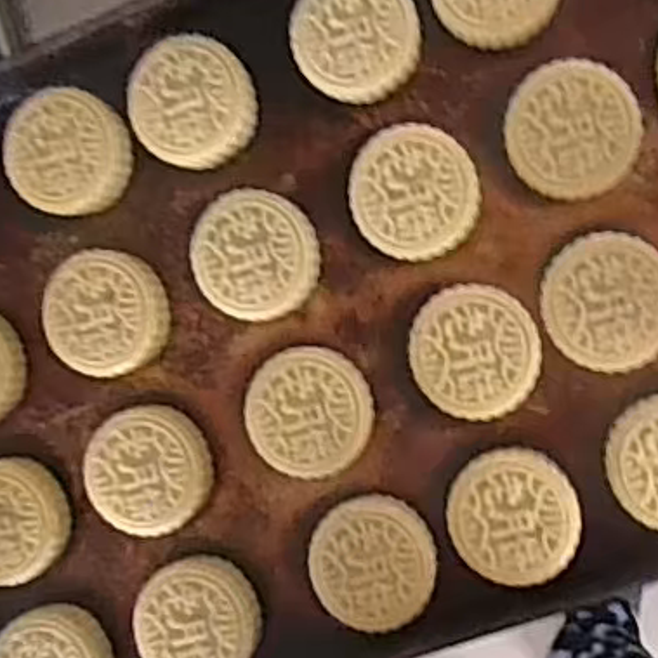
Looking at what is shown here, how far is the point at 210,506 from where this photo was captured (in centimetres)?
59.2

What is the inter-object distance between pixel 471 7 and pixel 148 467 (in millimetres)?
314

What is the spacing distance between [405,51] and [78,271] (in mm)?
224

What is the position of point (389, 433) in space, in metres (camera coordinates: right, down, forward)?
(0.035, 0.060, 0.560)

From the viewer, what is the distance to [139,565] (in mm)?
594

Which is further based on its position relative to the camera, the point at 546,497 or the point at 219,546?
the point at 219,546

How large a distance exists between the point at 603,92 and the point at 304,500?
0.933 feet

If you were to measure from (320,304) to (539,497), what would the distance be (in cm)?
16.5

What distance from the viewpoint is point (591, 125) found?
1.665ft

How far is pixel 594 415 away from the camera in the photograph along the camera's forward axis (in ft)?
1.726

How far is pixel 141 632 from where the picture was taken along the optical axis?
0.568 m

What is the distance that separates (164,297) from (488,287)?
7.52 inches

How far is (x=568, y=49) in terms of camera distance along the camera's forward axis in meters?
0.532

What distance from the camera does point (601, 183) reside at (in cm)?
51.1

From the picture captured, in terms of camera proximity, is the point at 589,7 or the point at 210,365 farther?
the point at 210,365

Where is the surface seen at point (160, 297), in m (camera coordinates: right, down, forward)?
(-0.098, -0.018, 0.576)

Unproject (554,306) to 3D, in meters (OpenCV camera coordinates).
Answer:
(0.121, -0.012, 0.515)

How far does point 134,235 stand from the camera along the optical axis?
0.591 metres

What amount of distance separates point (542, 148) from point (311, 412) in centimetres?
19.2

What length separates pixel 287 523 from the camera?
0.578 meters

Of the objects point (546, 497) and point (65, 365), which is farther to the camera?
point (65, 365)
